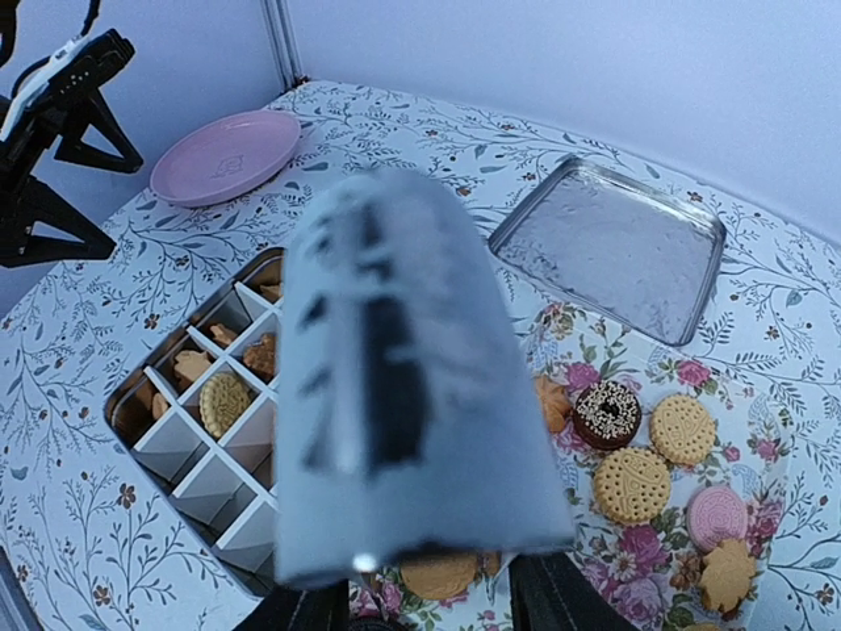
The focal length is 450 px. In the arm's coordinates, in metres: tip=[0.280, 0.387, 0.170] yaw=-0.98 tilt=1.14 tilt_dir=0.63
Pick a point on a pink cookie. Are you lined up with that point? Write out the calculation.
Pink cookie: pixel (716, 518)
Spot straight below the gripper: (450, 588)
Offset right in the picture ~ 0.163 m
Offset up in the picture ~ 0.018 m
Picture right, in the arm's axes = (cos(yaw), sin(yaw)) = (cos(-0.98), sin(-0.98)) = (0.557, -0.830)
Picture up, in the arm's axes = (-sin(yaw), cos(yaw)) = (0.830, 0.557)
Move = offset right * picture right + offset up * picture up = 0.163 * (0.557, -0.830) + 0.018 * (0.830, 0.557) = (0.106, -0.125) m
New position = tip + move = (0.280, 0.387) + (0.106, -0.125) = (0.386, 0.262) m
Length of the move = sqrt(0.106**2 + (-0.125)**2) = 0.164 m
Lined up (within 0.02 m)? 0.164 >= 0.02, so no
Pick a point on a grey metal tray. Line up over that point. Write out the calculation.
Grey metal tray: pixel (609, 243)
Spot straight below the gripper: (450, 588)
Offset right in the picture ~ 0.152 m
Offset up in the picture ~ 0.261 m
Picture right, in the arm's axes = (cos(yaw), sin(yaw)) = (cos(-0.98), sin(-0.98)) = (0.557, -0.830)
Picture up, in the arm's axes = (-sin(yaw), cos(yaw)) = (0.830, 0.557)
Move = offset right * picture right + offset up * picture up = 0.152 * (0.557, -0.830) + 0.261 * (0.830, 0.557) = (0.301, 0.019) m
New position = tip + move = (0.280, 0.387) + (0.301, 0.019) = (0.581, 0.406) m
Length of the move = sqrt(0.301**2 + 0.019**2) = 0.302 m
Lined up before the move (within 0.02 m)? 0.302 >= 0.02, so no
